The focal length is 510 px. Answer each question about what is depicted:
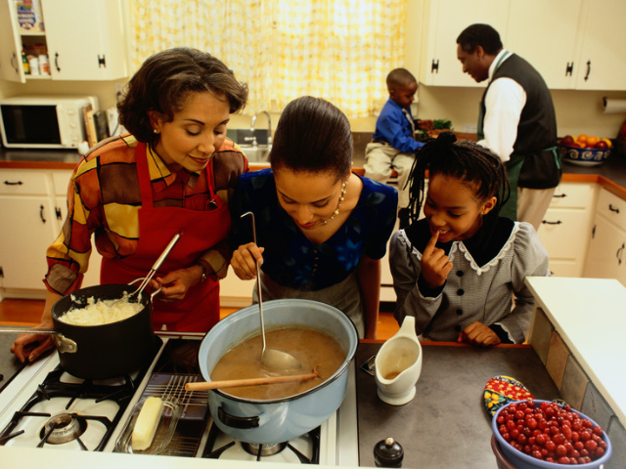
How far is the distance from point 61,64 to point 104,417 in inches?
105

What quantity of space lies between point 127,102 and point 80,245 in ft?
1.19

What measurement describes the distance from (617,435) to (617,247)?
88.3 inches

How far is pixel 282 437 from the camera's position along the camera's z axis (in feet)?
2.69

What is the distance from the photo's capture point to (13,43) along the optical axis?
290 cm

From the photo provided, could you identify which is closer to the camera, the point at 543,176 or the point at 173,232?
the point at 173,232

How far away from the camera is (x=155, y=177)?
125cm

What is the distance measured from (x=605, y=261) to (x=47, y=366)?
2817 mm

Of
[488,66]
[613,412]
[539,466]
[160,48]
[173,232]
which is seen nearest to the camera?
[539,466]

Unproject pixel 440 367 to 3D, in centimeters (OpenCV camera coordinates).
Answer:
(27, 29, 110)

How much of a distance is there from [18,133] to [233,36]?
1.44 meters

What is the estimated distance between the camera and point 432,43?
2996 mm

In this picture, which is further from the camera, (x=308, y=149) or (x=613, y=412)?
(x=308, y=149)

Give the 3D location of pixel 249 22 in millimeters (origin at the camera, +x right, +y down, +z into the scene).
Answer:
(-388, -1300, 3123)

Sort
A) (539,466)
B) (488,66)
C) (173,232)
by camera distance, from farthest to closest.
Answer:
(488,66), (173,232), (539,466)

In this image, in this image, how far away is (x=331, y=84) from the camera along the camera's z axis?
10.8 ft

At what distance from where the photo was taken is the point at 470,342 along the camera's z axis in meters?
1.17

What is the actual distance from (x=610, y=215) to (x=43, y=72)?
333 cm

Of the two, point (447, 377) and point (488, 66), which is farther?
point (488, 66)

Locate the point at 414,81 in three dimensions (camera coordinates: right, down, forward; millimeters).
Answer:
(588, -890, 2973)

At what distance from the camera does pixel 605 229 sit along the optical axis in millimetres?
2834

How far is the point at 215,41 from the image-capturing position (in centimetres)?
319

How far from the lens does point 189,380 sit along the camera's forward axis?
1025mm
